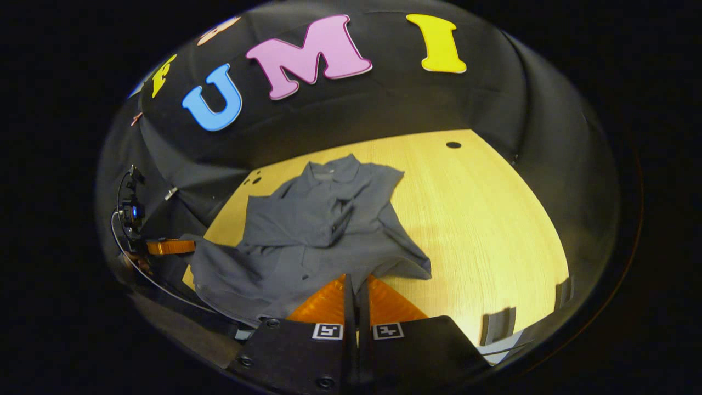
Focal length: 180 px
In this image, the depth of pixel (339, 119) is roughly 21.9 inches.
Taking pixel (469, 226) as the reference, pixel (343, 159) is farther away by 12.1 inches.
From the lens, pixel (477, 307) is about 6.6 inches away.
Relative to the camera, pixel (290, 127) sits at a depth of 23.0 inches.
Measured in 3D, the distance from pixel (290, 127) to pixel (343, 159) is 10.0 inches.
Pixel (317, 106) lies at a distance from pixel (477, 307) of about 27.8 inches.
